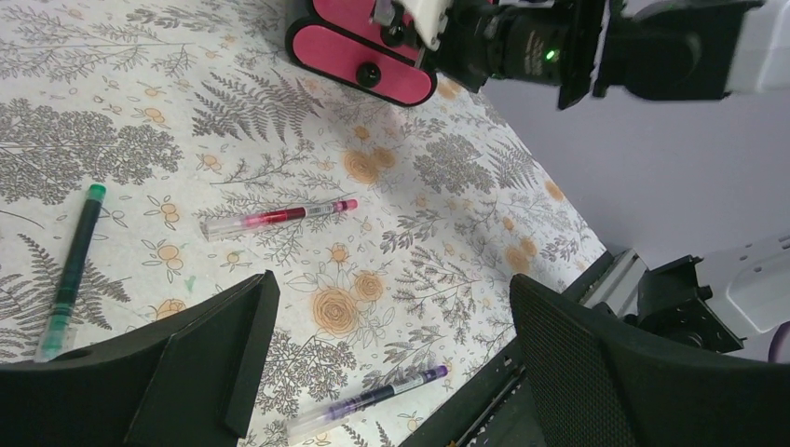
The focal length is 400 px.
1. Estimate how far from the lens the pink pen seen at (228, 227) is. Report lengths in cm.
30.3
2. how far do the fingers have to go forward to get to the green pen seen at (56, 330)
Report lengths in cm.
1.3
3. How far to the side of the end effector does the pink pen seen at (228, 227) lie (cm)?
left: 12.5
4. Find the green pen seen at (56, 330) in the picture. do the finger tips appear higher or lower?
higher
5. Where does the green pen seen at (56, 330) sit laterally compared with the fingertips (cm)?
left: 18.1
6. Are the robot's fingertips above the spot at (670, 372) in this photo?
yes
